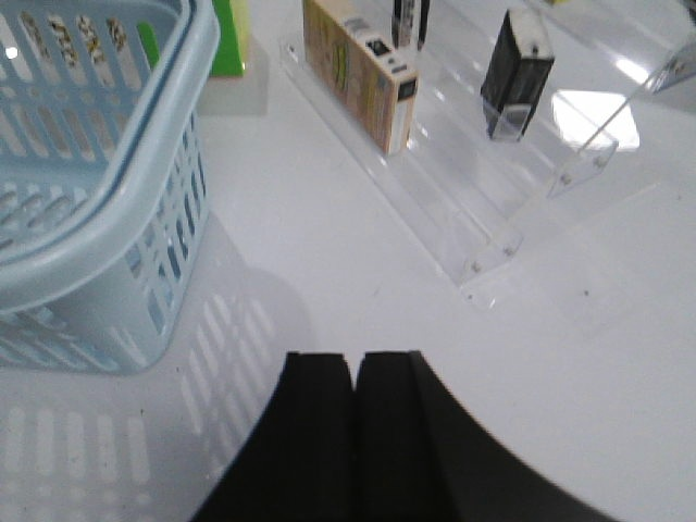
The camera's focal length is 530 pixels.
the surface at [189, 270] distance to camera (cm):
39.1
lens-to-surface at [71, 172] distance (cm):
44.4
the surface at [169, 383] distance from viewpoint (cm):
36.5
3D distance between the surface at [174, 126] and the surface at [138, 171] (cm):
3.6
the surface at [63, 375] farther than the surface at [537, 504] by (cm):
29.5
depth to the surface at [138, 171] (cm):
22.2
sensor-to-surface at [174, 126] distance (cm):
24.8
